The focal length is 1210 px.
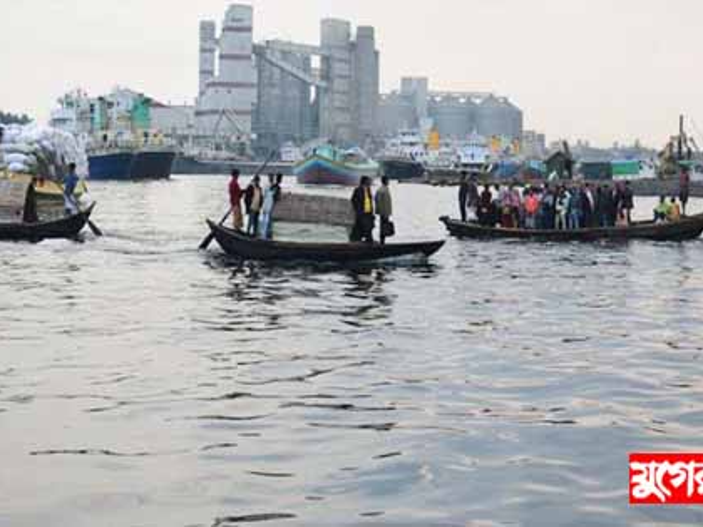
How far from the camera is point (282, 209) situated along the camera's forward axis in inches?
1004

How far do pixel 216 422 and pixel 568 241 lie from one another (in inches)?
936

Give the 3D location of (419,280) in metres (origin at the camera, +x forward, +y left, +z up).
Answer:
(21.94, -1.23, -0.30)

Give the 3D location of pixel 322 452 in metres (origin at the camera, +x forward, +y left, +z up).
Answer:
(8.78, 0.21, -1.37)

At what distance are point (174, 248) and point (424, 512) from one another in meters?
22.9

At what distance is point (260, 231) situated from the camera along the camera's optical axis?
2546cm

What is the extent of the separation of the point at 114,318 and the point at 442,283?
7147mm

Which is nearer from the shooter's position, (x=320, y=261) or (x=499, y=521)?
(x=499, y=521)

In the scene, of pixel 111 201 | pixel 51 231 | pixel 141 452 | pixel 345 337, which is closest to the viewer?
pixel 141 452

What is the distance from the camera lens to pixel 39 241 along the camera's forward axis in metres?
30.1

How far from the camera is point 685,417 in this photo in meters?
10.1

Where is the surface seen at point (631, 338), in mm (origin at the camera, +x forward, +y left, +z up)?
(14641, -3370, -906)

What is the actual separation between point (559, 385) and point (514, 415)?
1491 mm

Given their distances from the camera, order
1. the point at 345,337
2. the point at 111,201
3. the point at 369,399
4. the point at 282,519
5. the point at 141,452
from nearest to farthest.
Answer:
the point at 282,519 → the point at 141,452 → the point at 369,399 → the point at 345,337 → the point at 111,201

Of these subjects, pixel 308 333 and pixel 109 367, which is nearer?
pixel 109 367

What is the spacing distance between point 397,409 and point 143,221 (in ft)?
111

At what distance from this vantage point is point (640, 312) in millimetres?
17518

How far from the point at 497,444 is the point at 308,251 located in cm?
1556

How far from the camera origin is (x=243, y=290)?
19872 mm

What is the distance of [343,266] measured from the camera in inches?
965

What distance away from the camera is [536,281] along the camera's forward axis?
2170 centimetres

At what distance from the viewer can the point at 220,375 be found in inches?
462

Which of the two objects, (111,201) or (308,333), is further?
(111,201)
